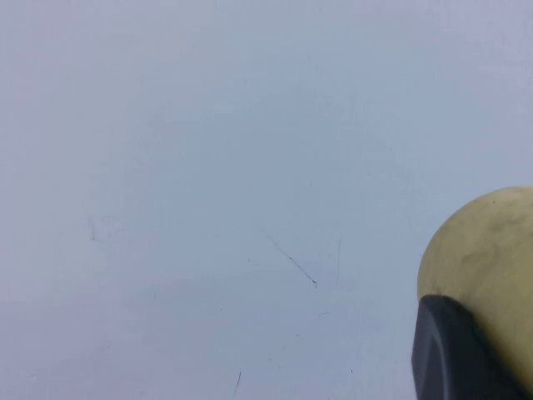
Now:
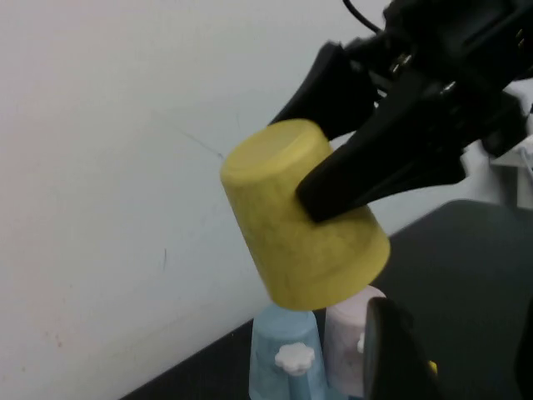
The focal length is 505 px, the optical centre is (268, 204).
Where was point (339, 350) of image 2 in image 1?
out of view
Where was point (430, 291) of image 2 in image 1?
out of view
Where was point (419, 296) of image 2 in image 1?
out of view
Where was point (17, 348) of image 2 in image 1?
out of view
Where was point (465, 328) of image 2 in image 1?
out of view
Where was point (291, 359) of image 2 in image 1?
out of view
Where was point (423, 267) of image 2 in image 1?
out of view
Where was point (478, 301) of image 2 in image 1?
out of view
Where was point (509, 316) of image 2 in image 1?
out of view
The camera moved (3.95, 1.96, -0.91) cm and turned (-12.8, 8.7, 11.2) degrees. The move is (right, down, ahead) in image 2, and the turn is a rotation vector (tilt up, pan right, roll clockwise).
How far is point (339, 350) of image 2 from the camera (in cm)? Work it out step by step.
Same point in image 1: out of view, so can't triangulate
Estimated depth ~ 50.0 cm
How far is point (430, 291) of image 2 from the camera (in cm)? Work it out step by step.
Same point in image 1: out of view, so can't triangulate
Estimated depth ~ 82.7 cm
